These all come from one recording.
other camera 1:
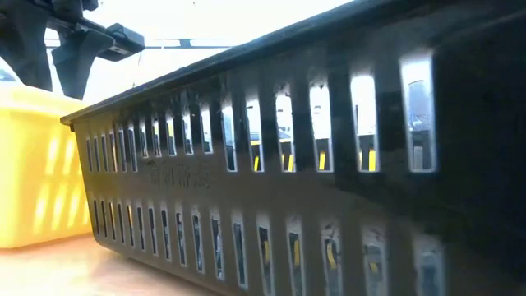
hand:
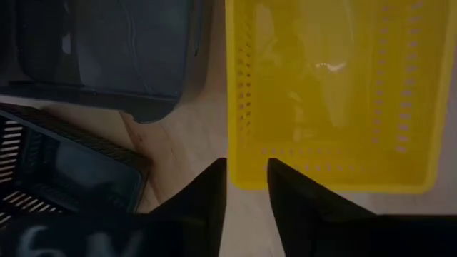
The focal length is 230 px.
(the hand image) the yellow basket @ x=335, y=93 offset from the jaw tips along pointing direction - 91 mm.
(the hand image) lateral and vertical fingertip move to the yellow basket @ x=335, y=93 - Right by 76 mm and up by 20 mm.
